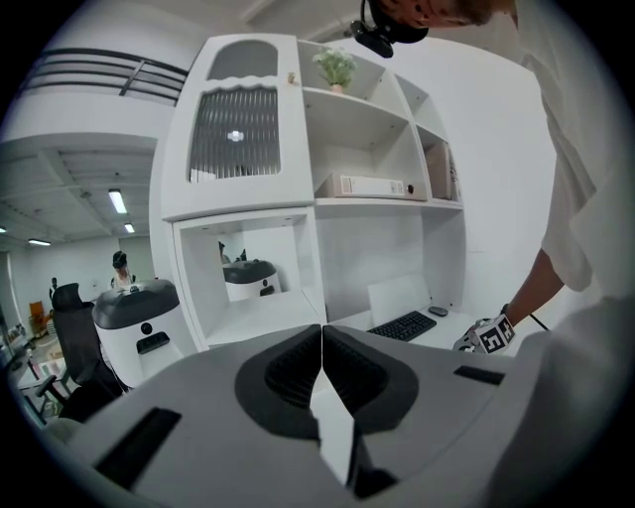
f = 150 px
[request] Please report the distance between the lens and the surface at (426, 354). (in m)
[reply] Approx. 0.058 m
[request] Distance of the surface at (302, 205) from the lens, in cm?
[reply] Approx. 29.1 cm
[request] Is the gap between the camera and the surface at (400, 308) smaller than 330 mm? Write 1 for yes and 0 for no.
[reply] 0
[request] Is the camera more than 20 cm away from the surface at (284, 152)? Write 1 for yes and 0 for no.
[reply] 1
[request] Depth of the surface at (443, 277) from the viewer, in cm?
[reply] Approx. 65.2 cm
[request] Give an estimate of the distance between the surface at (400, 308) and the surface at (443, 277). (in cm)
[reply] Approx. 28.9 cm
